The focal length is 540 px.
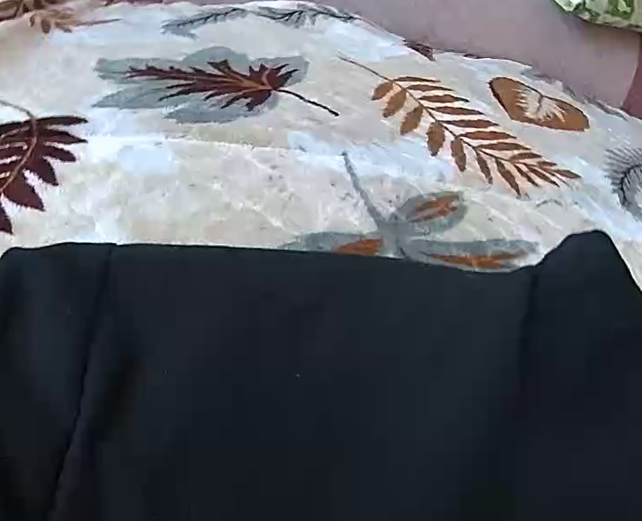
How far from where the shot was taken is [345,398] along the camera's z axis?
0.469 ft

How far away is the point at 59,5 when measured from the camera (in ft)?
1.45

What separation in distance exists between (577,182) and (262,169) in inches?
10.05

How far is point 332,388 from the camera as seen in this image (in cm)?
14.4

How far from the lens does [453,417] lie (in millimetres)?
149

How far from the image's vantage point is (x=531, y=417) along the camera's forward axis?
0.527 feet

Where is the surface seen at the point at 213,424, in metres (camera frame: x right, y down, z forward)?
(-0.026, 0.040, 0.126)

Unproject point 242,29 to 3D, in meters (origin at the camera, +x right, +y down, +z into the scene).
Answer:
(-0.058, -0.208, 0.448)

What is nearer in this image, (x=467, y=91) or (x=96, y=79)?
(x=96, y=79)

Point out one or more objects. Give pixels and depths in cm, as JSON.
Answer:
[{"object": "folded black pants", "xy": [295, 474], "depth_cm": 12.4}]

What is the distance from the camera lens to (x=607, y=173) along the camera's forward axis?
0.43 meters

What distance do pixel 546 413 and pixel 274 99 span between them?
10.03 inches

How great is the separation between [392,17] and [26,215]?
1.711 ft

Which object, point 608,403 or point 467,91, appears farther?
point 467,91

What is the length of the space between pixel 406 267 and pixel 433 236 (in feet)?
0.28

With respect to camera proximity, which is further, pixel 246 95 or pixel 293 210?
pixel 246 95

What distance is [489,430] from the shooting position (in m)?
0.15

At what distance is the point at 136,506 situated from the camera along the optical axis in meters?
0.11
